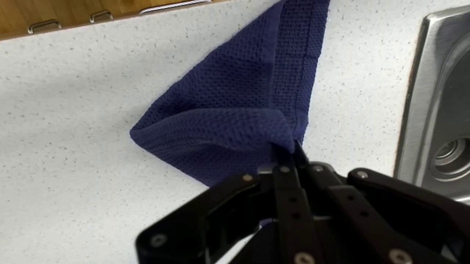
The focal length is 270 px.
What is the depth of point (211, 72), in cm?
27.1
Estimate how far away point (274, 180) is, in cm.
11.3
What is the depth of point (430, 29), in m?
0.28
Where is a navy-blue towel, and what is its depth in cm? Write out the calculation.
Location: (214, 100)
Edge pixels: (175, 166), (322, 41)
Size in pixels = sqrt((322 - 175)^2 + (166 - 41)^2) = 193 px
True size ≈ 20.7 cm
Depth = focal length * true size / size in pixels = 270 * 20.7 / 193 = 29.0 cm
